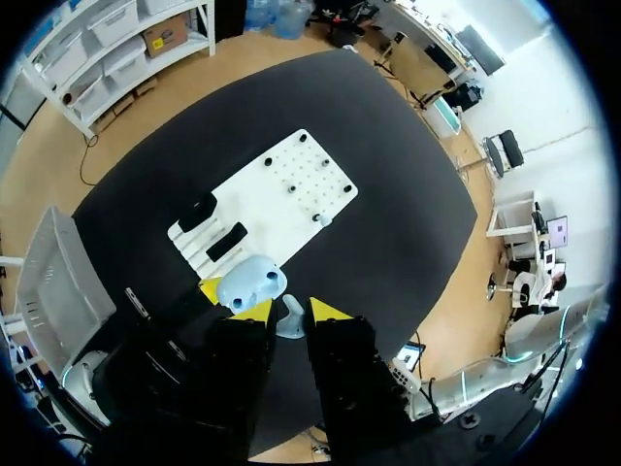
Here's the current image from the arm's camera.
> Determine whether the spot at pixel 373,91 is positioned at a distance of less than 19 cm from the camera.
No.
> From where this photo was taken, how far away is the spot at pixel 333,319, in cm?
That's 8.8 cm.
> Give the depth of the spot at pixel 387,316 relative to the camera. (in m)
About 0.357 m from the camera.
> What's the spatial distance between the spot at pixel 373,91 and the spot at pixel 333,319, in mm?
roughly 546 mm
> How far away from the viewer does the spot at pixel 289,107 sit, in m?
It's 0.357 m away.
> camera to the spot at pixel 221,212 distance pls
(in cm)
That's 29.9 cm.
